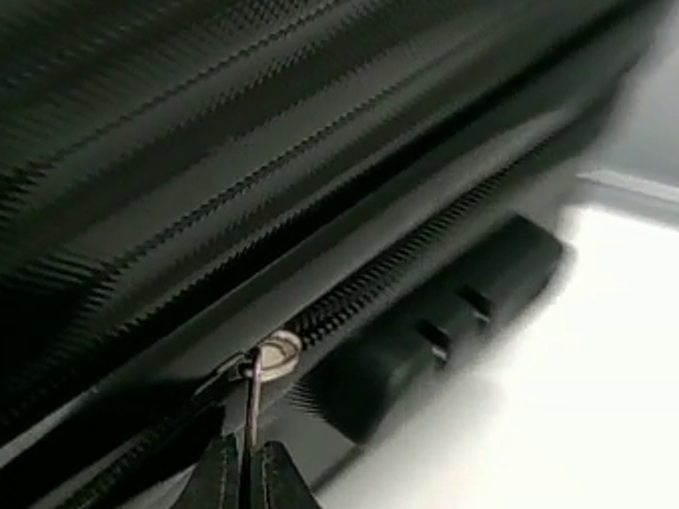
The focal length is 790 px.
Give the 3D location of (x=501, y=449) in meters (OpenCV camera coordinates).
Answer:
(0.056, 0.068, 0.276)

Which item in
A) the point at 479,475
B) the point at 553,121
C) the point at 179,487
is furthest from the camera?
the point at 479,475

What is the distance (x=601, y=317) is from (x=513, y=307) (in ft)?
0.519

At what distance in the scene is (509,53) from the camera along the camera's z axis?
163 mm

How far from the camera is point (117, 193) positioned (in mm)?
108

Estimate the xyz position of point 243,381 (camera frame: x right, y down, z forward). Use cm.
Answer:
(-1.8, 2.4, 14.5)

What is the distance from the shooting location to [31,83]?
0.304 ft

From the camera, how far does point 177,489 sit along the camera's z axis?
0.141 metres

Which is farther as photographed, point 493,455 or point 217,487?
point 493,455

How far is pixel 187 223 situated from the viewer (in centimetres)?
12.0

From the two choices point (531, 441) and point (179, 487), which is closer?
point (179, 487)

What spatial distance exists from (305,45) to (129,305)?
0.047 meters

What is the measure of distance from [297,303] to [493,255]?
5.8 cm

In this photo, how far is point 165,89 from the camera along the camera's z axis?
0.352 feet

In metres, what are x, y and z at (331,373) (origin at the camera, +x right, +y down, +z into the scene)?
(-0.002, 0.026, 0.166)

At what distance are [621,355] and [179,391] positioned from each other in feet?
0.743

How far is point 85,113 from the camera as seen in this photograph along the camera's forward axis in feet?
0.327

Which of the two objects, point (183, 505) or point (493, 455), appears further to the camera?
point (493, 455)

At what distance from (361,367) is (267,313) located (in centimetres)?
3.0

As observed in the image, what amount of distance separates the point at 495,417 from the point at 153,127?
8.25 inches

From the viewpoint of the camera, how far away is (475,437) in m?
0.279

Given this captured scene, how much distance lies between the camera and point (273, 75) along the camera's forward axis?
12.0cm

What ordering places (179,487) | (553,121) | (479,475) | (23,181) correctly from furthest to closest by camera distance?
(479,475) → (553,121) → (179,487) → (23,181)
